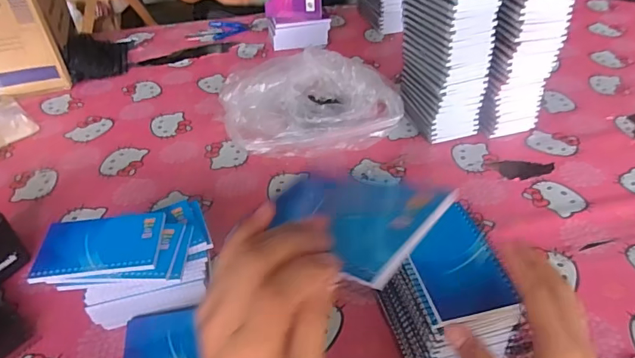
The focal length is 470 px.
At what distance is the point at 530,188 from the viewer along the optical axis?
0.737 meters

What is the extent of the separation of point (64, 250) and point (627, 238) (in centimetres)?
72.5

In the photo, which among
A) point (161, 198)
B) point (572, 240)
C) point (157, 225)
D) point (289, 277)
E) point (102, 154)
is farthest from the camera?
point (102, 154)

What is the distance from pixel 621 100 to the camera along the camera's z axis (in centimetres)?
92.9

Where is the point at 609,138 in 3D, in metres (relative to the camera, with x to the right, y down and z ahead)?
(0.517, -0.072, 0.830)

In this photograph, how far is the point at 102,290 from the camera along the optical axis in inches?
20.76

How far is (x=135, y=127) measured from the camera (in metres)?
0.908

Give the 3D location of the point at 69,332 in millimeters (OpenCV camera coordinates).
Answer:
(-300, 185, 567)

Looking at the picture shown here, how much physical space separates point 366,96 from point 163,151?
0.375 metres

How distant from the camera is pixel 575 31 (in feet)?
3.875

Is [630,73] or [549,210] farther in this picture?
[630,73]

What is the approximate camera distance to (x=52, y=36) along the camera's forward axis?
0.985 metres

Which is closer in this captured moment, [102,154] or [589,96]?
[102,154]

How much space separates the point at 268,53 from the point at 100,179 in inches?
20.94

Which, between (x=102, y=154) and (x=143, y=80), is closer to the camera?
(x=102, y=154)

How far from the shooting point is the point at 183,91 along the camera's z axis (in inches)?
39.67

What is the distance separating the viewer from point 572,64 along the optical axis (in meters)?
1.043

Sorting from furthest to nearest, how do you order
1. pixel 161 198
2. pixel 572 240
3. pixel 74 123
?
pixel 74 123 → pixel 161 198 → pixel 572 240

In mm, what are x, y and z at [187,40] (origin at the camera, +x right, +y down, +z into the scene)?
(-338, -362, 1222)

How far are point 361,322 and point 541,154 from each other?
46.4 cm

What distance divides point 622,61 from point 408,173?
2.131 feet

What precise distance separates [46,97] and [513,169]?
952mm

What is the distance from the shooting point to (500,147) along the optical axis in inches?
32.22
